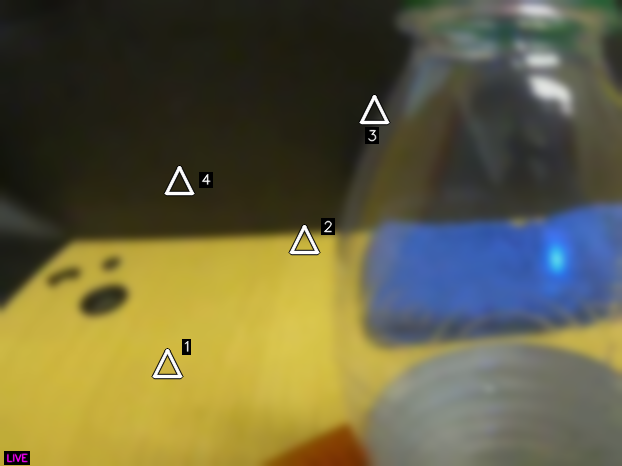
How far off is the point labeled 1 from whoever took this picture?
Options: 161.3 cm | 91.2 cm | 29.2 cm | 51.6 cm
29.2 cm
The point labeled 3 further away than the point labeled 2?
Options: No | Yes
No
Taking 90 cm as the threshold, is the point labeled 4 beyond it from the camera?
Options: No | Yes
No
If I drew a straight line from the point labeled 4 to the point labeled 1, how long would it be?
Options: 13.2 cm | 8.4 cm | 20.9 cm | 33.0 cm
20.9 cm
